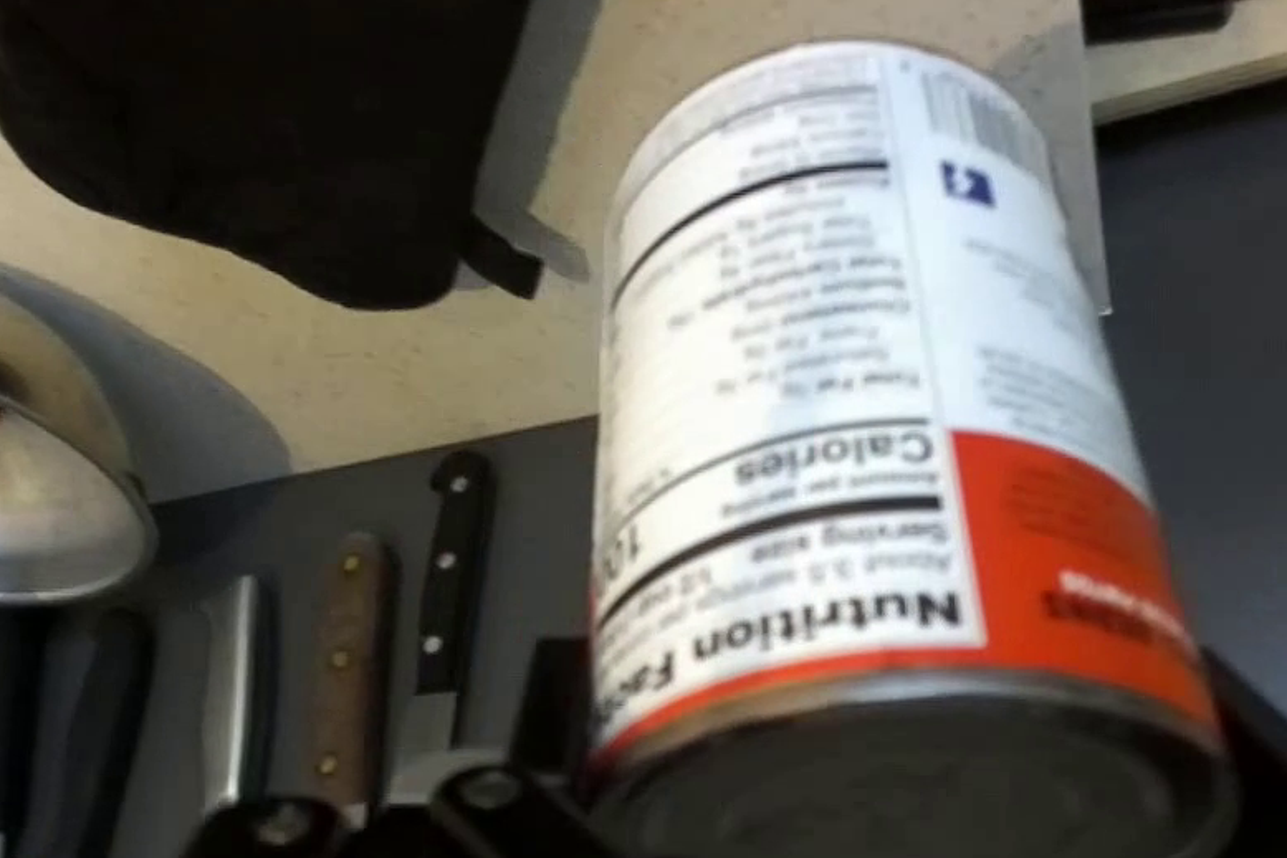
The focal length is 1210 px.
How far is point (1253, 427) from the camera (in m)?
0.42
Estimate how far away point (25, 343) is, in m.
0.43
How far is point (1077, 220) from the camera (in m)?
0.41
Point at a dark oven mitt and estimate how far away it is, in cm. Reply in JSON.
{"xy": [242, 98], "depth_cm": 33.1}
